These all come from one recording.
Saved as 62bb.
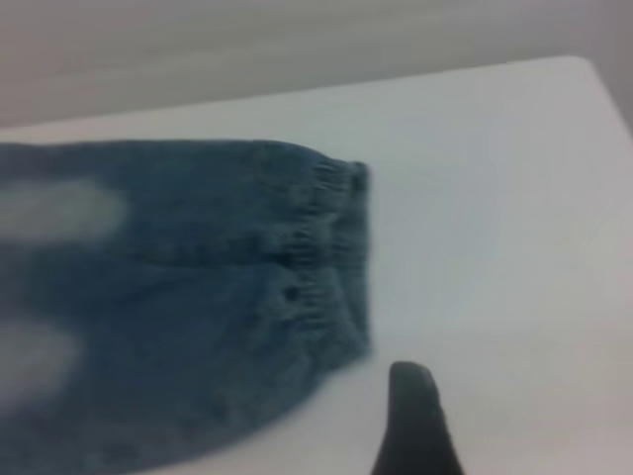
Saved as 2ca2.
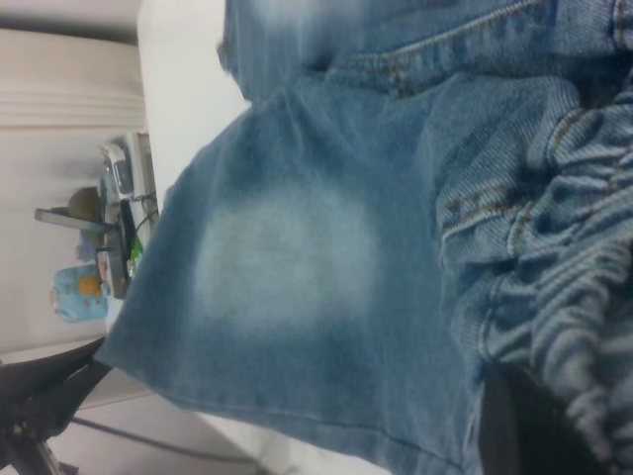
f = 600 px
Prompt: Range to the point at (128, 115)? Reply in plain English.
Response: The depth is 40.0 inches.

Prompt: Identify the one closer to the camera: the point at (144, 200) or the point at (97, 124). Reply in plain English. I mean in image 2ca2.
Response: The point at (97, 124), by the look of it.

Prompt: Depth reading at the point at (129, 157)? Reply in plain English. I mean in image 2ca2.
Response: 66.9 inches.

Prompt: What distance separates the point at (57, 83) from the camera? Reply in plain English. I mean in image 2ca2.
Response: I'd estimate 36.8 inches.

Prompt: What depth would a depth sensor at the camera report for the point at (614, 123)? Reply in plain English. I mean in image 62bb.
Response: About 24.8 inches from the camera.

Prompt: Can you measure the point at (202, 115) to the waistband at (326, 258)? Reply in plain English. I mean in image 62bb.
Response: Best guess: 11.5 inches.

